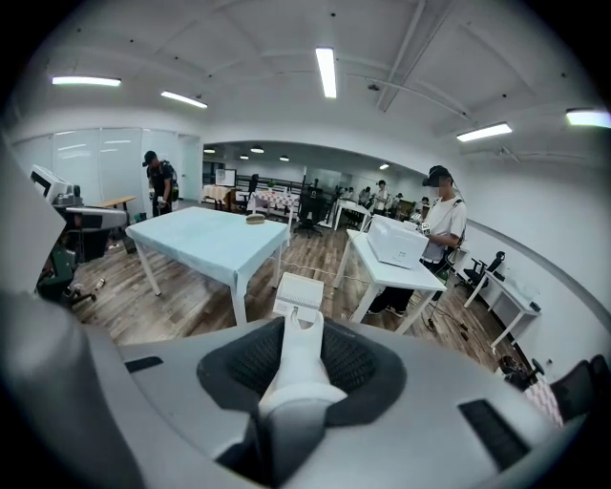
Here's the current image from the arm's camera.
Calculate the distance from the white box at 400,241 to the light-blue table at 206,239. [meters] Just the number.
1.24
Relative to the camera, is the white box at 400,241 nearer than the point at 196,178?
yes
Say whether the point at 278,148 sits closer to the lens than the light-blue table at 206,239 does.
no
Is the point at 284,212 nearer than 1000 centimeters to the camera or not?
yes
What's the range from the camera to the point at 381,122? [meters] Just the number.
2.57
